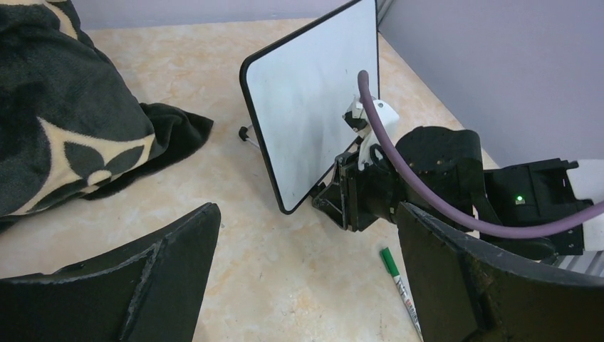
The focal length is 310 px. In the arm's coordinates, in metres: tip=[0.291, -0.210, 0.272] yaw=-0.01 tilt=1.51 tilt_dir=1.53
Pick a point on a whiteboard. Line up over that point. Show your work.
Whiteboard: at (298, 74)
Going straight down, the gripper lands at: (235, 315)
Gap right in the picture ≈ 0.018 m
Gap up in the picture ≈ 0.221 m
Picture right, in the arm's axes = (cos(yaw), sin(yaw)) = (cos(-0.01), sin(-0.01)) = (1.000, -0.010)
Picture up, in the arm's axes = (-sin(yaw), cos(yaw)) = (0.010, 1.000)
Move = gap right × picture right + gap up × picture up = 0.018 × (1.000, -0.010) + 0.221 × (0.010, 1.000) = (0.020, 0.221) m
Goal = tip + move = (0.291, -0.210) + (0.020, 0.221) = (0.311, 0.011) m
Length of the move = √(0.020² + 0.221²) = 0.222 m
Lined up before moving (within 0.02 m)? 0.222 ≥ 0.02, so no
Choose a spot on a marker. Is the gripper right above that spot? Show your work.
Marker: at (387, 256)
Going straight down, the gripper lands at: (235, 315)
Gap right in the picture ≈ 0.207 m
Gap up in the picture ≈ 0.091 m
Picture right, in the arm's axes = (cos(yaw), sin(yaw)) = (cos(-0.01), sin(-0.01)) = (1.000, -0.010)
Picture up, in the arm's axes = (-sin(yaw), cos(yaw)) = (0.010, 1.000)
Move = gap right × picture right + gap up × picture up = 0.207 × (1.000, -0.010) + 0.091 × (0.010, 1.000) = (0.208, 0.089) m
Goal = tip + move = (0.291, -0.210) + (0.208, 0.089) = (0.499, -0.121) m
Length of the move = √(0.208² + 0.089²) = 0.226 m
Lined up (within 0.02 m)? 0.226 ≥ 0.02, so no
